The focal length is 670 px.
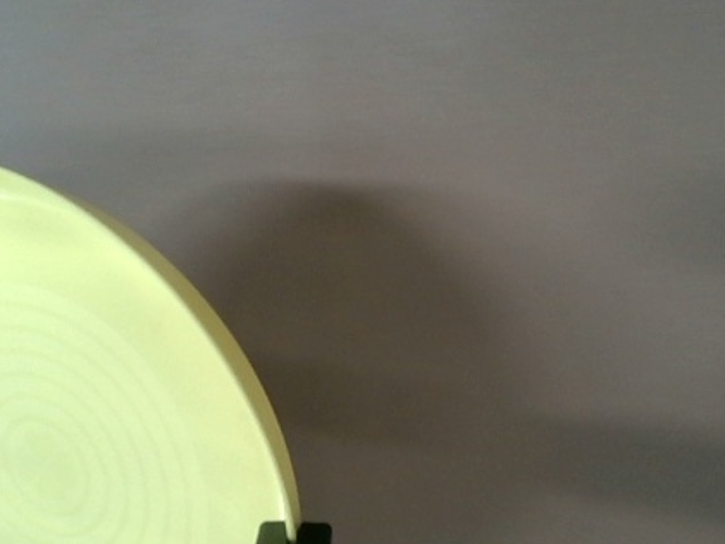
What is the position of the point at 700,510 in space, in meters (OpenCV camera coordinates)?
(0.116, 0.082, 0.226)

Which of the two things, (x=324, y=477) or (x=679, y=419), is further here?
(x=324, y=477)

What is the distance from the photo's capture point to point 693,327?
0.212m

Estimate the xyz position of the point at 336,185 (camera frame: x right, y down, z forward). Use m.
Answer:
(-0.009, -0.031, 0.243)

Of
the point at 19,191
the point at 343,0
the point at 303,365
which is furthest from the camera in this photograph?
the point at 303,365

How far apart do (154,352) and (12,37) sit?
17.6cm

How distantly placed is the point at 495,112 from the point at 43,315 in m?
0.152

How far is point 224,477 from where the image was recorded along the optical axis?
182 mm

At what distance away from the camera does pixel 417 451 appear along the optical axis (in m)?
0.258

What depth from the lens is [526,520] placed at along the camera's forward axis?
25.0 centimetres

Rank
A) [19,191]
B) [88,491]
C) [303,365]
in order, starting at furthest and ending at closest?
[303,365], [88,491], [19,191]

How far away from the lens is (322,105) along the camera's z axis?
0.780 feet

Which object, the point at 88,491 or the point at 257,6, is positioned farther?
the point at 257,6

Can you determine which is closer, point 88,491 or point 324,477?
point 88,491

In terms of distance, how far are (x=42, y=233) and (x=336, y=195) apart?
101 millimetres

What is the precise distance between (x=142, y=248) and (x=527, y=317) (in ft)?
0.437

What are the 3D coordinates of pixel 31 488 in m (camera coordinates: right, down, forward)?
(-0.112, 0.073, 0.216)

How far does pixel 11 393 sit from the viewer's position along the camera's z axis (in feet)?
0.680

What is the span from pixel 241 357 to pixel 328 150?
0.345 feet

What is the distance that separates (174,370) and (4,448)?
84 mm

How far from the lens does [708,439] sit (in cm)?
21.9

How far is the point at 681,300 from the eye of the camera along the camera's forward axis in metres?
0.211

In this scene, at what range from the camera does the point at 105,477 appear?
202 mm
